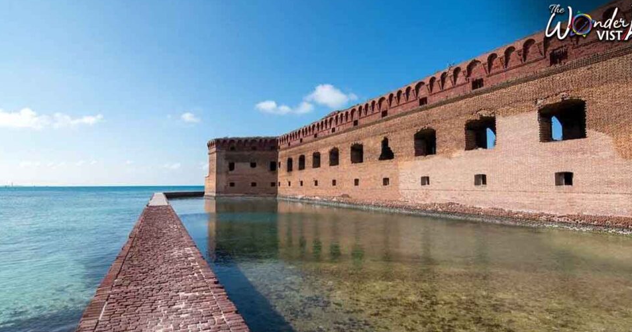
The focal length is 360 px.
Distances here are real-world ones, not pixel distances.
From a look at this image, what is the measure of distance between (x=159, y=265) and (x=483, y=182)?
12.1 m

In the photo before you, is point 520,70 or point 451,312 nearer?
point 451,312

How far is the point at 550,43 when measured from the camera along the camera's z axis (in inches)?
467

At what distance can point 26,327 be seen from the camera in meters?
4.04

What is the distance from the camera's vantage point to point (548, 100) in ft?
37.5

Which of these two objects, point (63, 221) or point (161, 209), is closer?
point (161, 209)

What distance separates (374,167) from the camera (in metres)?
19.6

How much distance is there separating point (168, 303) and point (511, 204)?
12.0 m

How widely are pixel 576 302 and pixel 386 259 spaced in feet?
10.3

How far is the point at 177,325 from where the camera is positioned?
3038mm

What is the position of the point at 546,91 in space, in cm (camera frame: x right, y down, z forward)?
(743, -239, 1152)

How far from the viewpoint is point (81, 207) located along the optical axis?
30.4 meters

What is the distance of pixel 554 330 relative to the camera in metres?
3.61

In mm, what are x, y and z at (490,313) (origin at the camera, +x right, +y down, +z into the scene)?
(1993, 1689, 4054)

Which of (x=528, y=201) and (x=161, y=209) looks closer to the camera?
(x=528, y=201)

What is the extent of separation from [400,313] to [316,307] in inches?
39.4

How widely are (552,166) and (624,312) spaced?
8212mm

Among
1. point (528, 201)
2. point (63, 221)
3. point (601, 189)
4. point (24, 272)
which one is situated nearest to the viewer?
point (24, 272)

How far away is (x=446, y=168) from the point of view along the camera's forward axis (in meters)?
15.0

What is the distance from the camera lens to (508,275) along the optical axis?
18.7 feet

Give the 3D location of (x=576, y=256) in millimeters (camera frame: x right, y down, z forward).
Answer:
(5172, 1790, 7058)

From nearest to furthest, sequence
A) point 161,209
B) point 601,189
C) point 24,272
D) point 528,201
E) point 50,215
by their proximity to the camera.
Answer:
point 24,272, point 601,189, point 528,201, point 161,209, point 50,215

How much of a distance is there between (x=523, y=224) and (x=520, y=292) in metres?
7.86
